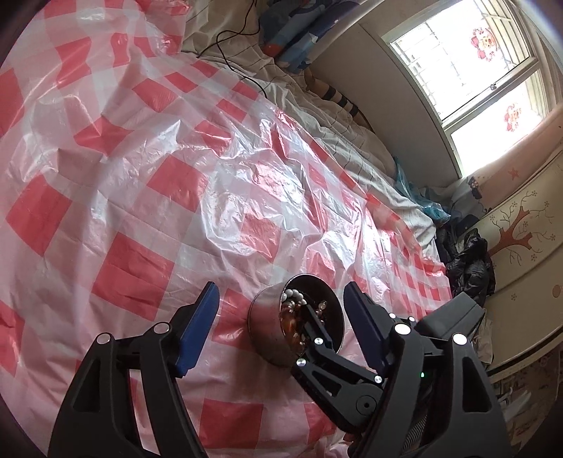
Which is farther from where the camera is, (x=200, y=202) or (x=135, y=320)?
(x=200, y=202)

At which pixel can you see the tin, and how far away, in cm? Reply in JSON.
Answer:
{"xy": [264, 331], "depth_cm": 18.4}

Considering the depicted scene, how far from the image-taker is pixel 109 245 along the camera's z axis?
13.0cm

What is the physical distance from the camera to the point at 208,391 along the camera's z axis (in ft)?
0.43

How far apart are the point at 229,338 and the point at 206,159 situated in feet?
0.66

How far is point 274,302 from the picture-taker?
0.616 ft

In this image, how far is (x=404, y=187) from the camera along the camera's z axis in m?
0.88

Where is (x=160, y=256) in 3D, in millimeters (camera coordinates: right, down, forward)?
(-98, 22, 159)

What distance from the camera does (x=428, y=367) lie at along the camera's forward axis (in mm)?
70

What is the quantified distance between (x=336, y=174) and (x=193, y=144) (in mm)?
383

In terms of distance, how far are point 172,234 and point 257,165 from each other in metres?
0.19

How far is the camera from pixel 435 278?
69.6 cm

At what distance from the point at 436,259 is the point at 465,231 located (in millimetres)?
507

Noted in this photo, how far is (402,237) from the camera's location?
2.058 feet

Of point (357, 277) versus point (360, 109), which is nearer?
point (357, 277)

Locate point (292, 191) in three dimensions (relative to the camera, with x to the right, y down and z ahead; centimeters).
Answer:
(2.2, -6.5, 35.9)

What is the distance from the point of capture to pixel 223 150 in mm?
280

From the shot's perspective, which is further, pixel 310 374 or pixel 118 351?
pixel 310 374
